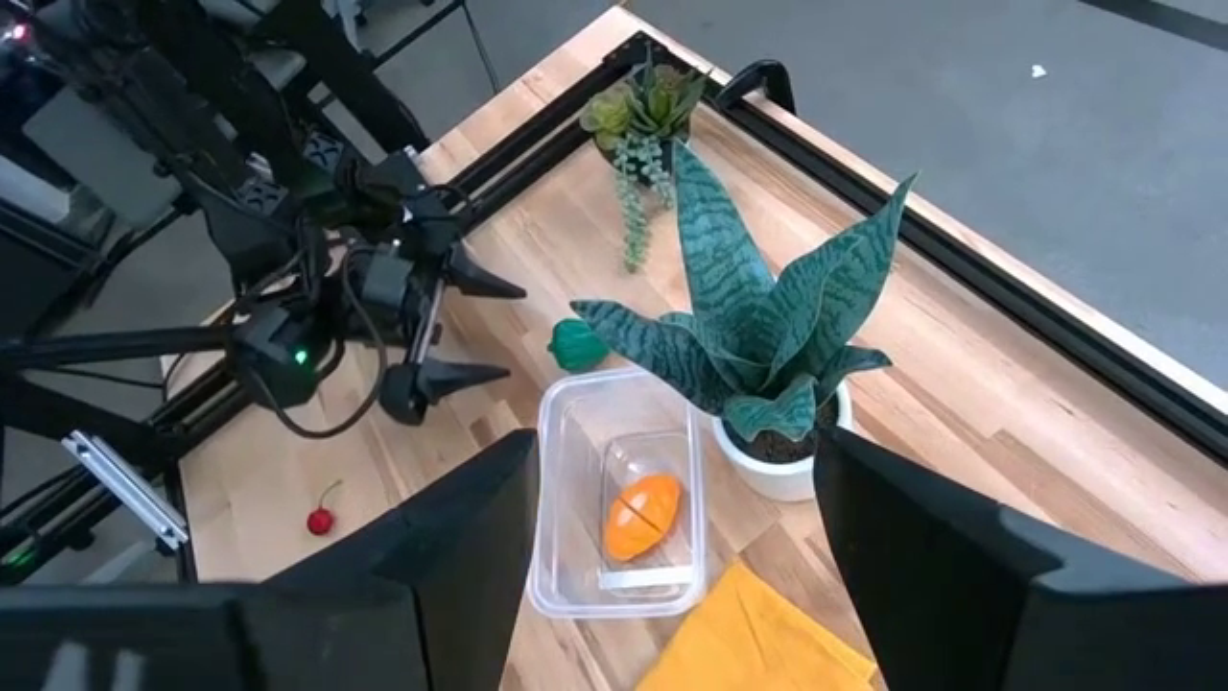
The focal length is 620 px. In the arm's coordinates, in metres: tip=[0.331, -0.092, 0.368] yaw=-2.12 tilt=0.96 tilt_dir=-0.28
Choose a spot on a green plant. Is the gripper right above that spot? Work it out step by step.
Green plant: at (735, 365)
Spot straight below the gripper: (839, 655)
Error right in the image ≈ -0.023 m
Error up in the image ≈ 0.135 m
Image right, in the arm's axes = (cos(yaw), sin(yaw)) = (cos(-2.12), sin(-2.12)) = (-0.522, -0.853)
Image up, in the arm's axes = (-sin(yaw), cos(yaw)) = (0.853, -0.522)
Move = error right × image right + error up × image up = -0.023 × (-0.522, -0.853) + 0.135 × (0.853, -0.522) = (0.127, -0.051) m
New position = tip + move = (0.331, -0.092) + (0.127, -0.051) = (0.458, -0.143) m
Length of the move = √(0.127² + (-0.051)²) = 0.137 m
Lined up (within 0.02 m)? 0.137 ≥ 0.02, so no
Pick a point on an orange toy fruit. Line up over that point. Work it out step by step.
Orange toy fruit: at (641, 515)
Spot straight below the gripper: (839, 655)
Error right in the image ≈ -0.126 m
Error up in the image ≈ 0.098 m
Image right, in the arm's axes = (cos(yaw), sin(yaw)) = (cos(-2.12), sin(-2.12)) = (-0.522, -0.853)
Image up, in the arm's axes = (-sin(yaw), cos(yaw)) = (0.853, -0.522)
Move = error right × image right + error up × image up = -0.126 × (-0.522, -0.853) + 0.098 × (0.853, -0.522) = (0.149, 0.056) m
New position = tip + move = (0.331, -0.092) + (0.149, 0.056) = (0.480, -0.036) m
Length of the move = √(0.149² + 0.056²) = 0.159 m
Lined up before moving (within 0.02 m)? 0.159 ≥ 0.02, so no
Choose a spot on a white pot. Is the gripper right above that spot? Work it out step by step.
White pot: at (781, 480)
Spot straight below the gripper: (839, 655)
Error right in the image ≈ -0.018 m
Error up in the image ≈ 0.104 m
Image right, in the arm's axes = (cos(yaw), sin(yaw)) = (cos(-2.12), sin(-2.12)) = (-0.522, -0.853)
Image up, in the arm's axes = (-sin(yaw), cos(yaw)) = (0.853, -0.522)
Move = error right × image right + error up × image up = -0.018 × (-0.522, -0.853) + 0.104 × (0.853, -0.522) = (0.098, -0.039) m
New position = tip + move = (0.331, -0.092) + (0.098, -0.039) = (0.429, -0.131) m
Length of the move = √(0.098² + (-0.039)²) = 0.105 m
Lined up (within 0.02 m)? 0.105 ≥ 0.02, so no
